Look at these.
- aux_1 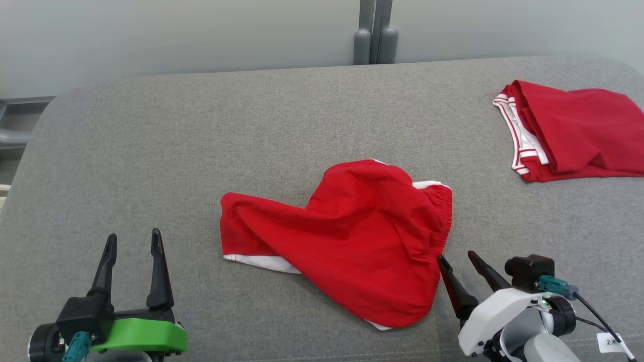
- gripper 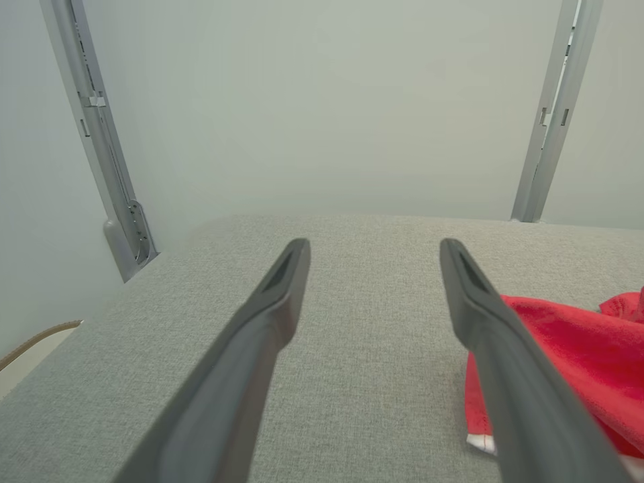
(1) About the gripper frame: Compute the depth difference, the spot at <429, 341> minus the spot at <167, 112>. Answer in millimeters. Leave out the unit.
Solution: -500
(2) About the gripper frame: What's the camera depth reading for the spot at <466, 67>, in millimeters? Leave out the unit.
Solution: 610
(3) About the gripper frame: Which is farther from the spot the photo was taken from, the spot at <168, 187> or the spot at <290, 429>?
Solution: spot at <168, 187>
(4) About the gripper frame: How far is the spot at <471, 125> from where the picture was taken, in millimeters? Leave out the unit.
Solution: 659
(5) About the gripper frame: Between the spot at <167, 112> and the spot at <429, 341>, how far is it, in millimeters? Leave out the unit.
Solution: 761
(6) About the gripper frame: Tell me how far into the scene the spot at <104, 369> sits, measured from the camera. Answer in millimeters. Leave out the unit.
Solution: 275
